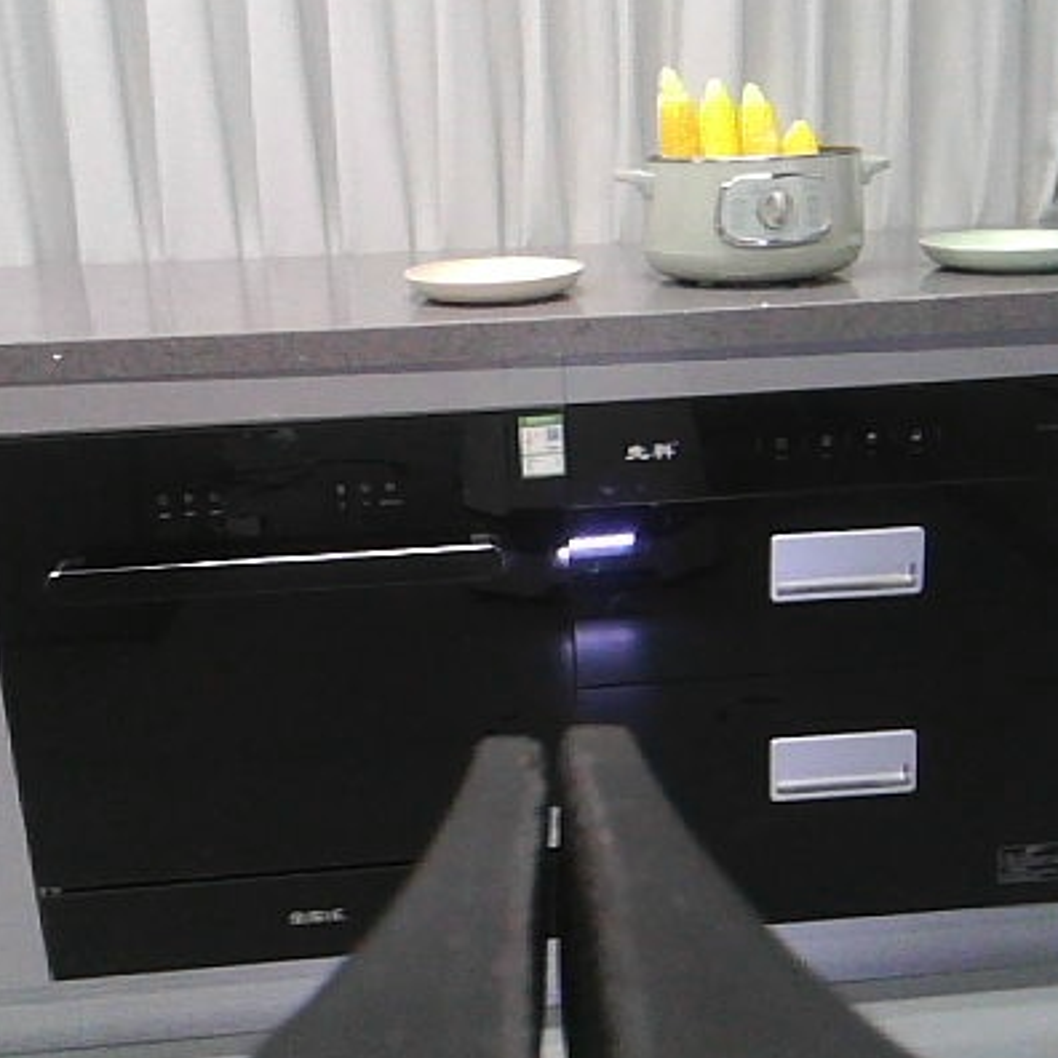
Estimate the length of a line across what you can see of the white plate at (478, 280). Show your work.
True span: about 17.5 cm
Edge pixels: (407, 280), (575, 280)
Apparent span = 575 - 407 = 168 px
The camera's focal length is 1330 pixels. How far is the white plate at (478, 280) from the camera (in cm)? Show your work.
Distance from the camera = focal length * true span / apparent span = 1330 * 17.5 / 168 = 138.5 cm
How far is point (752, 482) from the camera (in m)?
1.358
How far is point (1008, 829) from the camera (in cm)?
150.5
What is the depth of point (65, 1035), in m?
1.487
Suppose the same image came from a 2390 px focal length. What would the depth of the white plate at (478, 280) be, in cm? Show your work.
Distance from the camera = focal length * true span / apparent span = 2390 * 17.5 / 168 = 249.0 cm
